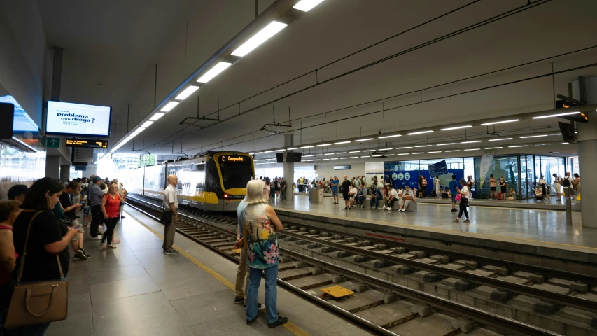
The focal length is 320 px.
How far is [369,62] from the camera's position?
9594 millimetres

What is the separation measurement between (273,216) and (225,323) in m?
1.43

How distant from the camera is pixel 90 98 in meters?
14.3

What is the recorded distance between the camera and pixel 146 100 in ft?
48.1

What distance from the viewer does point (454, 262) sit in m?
7.65

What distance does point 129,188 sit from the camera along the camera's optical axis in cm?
3722

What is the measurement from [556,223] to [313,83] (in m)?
10.1

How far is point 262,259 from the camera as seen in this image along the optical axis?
3.67 m

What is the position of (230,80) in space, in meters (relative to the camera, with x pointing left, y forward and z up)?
(2.44, 11.38, 3.14)

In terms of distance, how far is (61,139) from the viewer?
606 inches

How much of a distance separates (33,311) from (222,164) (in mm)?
11202

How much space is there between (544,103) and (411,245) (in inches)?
435

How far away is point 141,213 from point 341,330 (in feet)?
50.1

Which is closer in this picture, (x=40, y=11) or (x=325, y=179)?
(x=40, y=11)

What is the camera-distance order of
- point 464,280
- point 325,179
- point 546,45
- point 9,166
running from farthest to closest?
1. point 325,179
2. point 546,45
3. point 464,280
4. point 9,166

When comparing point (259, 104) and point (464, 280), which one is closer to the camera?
point (464, 280)

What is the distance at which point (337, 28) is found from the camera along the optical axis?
297 inches

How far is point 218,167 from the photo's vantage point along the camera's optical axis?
1342 centimetres

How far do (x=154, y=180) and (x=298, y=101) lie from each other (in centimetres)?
1411

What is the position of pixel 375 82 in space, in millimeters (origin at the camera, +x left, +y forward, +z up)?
(-2792, 11453, 3109)

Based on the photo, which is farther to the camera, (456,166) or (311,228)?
(456,166)

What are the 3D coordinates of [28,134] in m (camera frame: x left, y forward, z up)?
(5.27, 6.16, 0.66)

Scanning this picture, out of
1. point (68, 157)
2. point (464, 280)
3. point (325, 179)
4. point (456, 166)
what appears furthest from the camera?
point (325, 179)
